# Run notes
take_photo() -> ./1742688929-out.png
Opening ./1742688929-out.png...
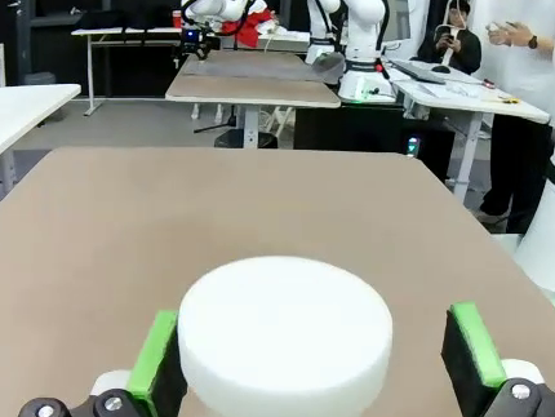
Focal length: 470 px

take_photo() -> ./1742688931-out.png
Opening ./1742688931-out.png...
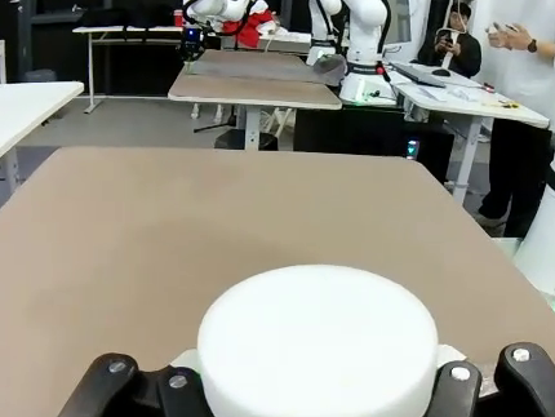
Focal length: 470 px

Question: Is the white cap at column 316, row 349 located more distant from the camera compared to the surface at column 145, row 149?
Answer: no

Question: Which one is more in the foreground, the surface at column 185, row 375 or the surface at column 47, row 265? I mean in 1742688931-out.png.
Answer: the surface at column 185, row 375

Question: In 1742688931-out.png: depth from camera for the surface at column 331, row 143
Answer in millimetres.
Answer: 2161 mm

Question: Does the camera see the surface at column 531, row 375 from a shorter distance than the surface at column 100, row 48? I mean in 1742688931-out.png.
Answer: yes

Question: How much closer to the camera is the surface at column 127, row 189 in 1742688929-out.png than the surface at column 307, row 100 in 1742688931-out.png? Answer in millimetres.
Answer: 1003 mm

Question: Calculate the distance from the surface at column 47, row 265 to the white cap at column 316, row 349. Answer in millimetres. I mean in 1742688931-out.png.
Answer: 394 mm

